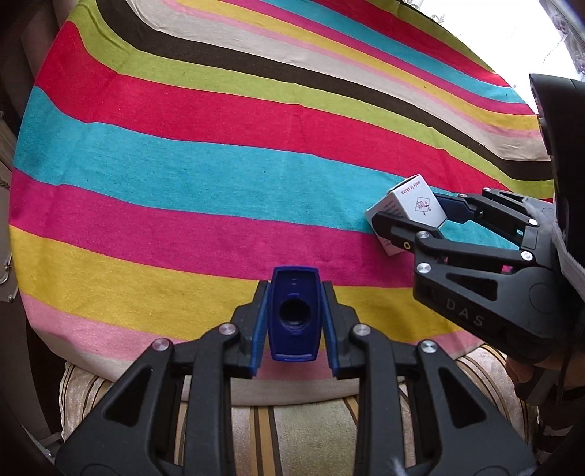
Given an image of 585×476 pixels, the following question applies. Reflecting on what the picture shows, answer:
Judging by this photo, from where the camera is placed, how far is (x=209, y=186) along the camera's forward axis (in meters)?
0.15

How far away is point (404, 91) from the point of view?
26.8 centimetres

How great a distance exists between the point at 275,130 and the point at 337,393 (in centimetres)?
20.8

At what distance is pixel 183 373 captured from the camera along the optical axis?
0.211 feet

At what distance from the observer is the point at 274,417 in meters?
0.11

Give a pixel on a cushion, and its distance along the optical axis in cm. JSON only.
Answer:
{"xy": [300, 421], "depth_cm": 10.9}

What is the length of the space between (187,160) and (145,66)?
132 millimetres

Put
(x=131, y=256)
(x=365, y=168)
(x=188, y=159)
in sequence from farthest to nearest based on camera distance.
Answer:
(x=365, y=168) > (x=188, y=159) > (x=131, y=256)

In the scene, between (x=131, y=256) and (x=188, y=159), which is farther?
(x=188, y=159)

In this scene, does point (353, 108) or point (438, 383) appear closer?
point (438, 383)

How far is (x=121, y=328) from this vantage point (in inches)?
3.93

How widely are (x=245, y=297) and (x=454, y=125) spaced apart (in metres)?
0.40

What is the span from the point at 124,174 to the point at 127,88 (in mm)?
95

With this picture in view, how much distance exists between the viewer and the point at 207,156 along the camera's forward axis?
6.20 inches

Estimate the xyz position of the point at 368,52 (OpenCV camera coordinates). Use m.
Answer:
(0.125, -0.306, 0.283)

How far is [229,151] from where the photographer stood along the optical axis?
6.45 inches

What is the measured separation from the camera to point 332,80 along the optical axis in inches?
9.05

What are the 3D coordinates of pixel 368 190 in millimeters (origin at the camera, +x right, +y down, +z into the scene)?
(61, -34, 180)
